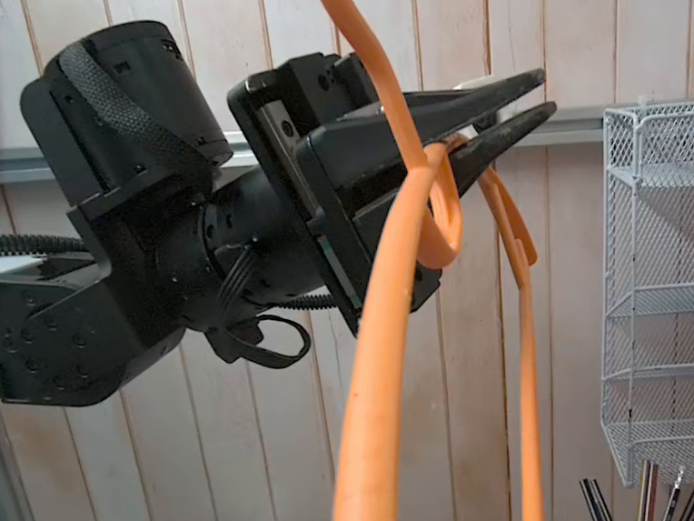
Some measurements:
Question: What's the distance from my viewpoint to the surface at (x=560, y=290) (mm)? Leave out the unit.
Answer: 607

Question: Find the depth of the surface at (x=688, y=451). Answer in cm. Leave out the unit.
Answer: 47.5

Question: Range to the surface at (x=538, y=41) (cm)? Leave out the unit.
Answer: 58.2

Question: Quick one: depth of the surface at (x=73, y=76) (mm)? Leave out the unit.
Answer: 278

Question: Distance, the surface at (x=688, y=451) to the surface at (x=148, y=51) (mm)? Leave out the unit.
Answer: 480

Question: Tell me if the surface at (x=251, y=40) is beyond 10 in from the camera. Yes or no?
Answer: yes

